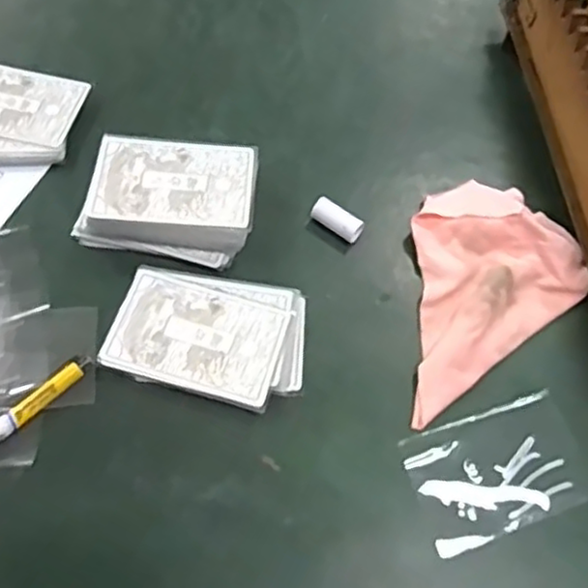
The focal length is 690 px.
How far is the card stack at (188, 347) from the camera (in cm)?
36.0
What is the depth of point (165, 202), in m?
0.38
